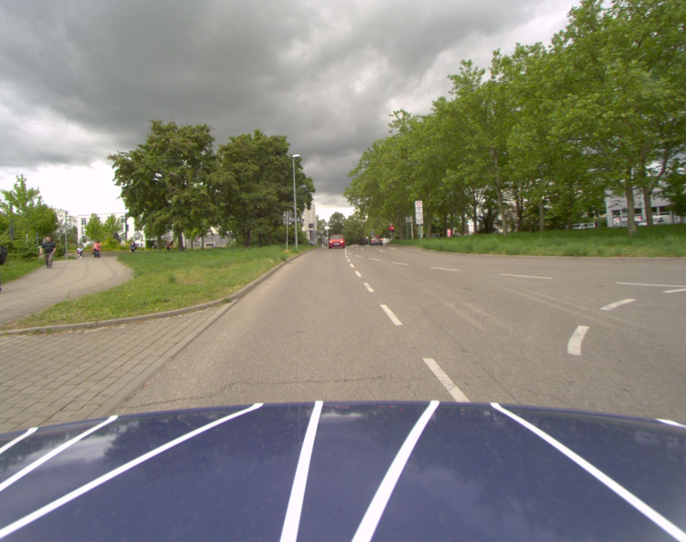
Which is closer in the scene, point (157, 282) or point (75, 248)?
point (157, 282)

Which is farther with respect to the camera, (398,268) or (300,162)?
(300,162)

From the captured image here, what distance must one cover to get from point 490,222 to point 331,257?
158 ft

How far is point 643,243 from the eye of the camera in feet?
61.4

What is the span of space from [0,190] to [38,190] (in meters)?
2.37

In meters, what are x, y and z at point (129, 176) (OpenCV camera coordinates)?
(-13.76, -6.00, 20.46)

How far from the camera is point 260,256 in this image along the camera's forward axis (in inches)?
669

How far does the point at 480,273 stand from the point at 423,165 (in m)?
21.6

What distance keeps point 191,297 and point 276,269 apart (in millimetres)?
6379

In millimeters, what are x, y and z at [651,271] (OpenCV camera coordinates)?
(10170, -55, 12221)

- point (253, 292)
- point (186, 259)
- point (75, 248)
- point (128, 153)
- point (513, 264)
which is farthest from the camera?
point (75, 248)

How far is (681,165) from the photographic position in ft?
114

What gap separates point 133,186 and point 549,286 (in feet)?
80.8

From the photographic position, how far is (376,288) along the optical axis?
9.71 metres

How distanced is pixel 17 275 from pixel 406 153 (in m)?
30.4

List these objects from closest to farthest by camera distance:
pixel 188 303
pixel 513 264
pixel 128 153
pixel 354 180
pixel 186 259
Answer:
pixel 188 303 → pixel 513 264 → pixel 186 259 → pixel 128 153 → pixel 354 180

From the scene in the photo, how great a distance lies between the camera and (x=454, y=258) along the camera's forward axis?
18.7 meters

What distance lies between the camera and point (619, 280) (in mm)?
10553

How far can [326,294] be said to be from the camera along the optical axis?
893 cm

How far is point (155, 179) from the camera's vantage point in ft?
79.6

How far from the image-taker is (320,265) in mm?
16176

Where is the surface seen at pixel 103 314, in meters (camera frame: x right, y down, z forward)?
(-4.49, 0.81, 6.22)

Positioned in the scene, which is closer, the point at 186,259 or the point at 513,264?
the point at 513,264
